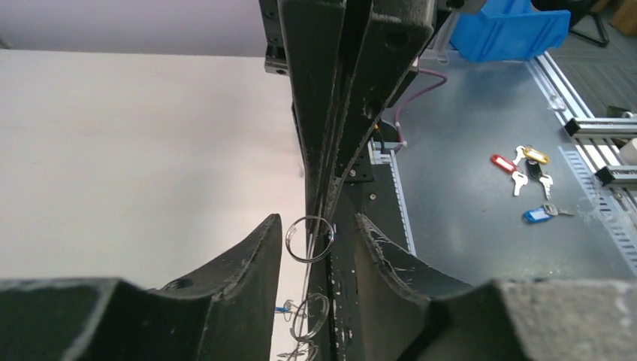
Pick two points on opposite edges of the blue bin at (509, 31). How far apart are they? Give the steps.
Physical span ≈ 25.5 cm
Opposite edges: (454, 30), (568, 30)
Apparent span = 568 - 454 = 114 px
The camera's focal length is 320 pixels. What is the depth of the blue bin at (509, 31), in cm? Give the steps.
Depth = focal length * physical span / apparent span = 320 * 25.5 / 114 = 71.6 cm
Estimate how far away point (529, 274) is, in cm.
47.4
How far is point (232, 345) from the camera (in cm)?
6.6
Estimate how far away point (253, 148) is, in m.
0.583
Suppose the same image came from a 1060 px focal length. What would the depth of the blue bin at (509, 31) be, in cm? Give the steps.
Depth = focal length * physical span / apparent span = 1060 * 25.5 / 114 = 237.1 cm
